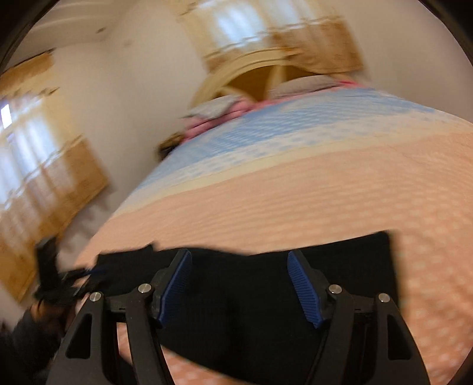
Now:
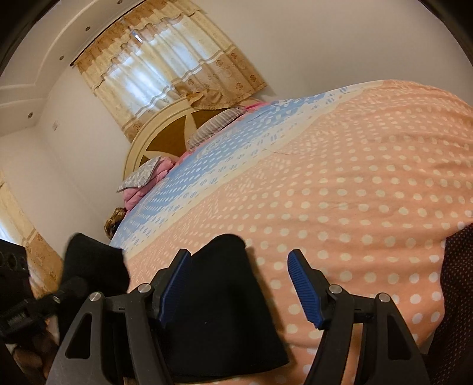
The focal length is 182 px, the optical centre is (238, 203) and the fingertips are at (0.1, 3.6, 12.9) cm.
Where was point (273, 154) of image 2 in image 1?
[388, 148]
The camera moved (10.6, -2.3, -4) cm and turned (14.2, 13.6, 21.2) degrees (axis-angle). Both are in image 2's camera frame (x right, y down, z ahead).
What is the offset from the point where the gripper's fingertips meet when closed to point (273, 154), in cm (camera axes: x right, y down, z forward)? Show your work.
In image 1: (388, 148)
Lens distortion: too large to triangulate
Depth ~ 34.9 cm
Right of the camera ~ 6.9 cm
Down from the camera ~ -9.6 cm
Offset = (right, down, depth) - fingertips = (6.9, -9.6, 34.9) - (0.1, 3.6, 12.9) = (6.8, -13.2, 22.0) cm
Between the fingers? no
